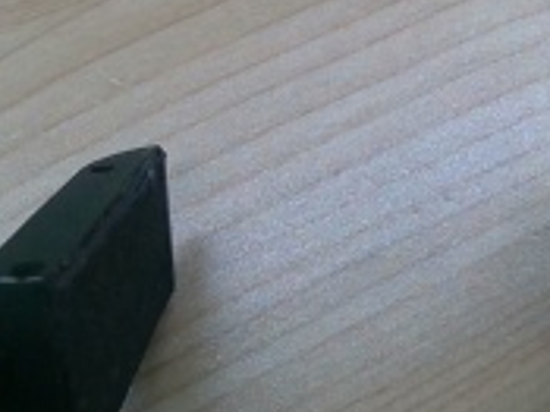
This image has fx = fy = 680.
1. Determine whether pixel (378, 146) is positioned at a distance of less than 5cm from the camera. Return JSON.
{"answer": false}
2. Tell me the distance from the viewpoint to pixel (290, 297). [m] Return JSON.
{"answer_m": 0.106}
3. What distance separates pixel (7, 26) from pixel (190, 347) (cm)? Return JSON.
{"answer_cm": 7.3}
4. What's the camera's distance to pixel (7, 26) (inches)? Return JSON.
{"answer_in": 5.2}
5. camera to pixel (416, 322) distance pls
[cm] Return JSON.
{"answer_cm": 10.3}
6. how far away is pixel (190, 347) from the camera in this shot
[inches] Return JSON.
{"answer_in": 4.1}
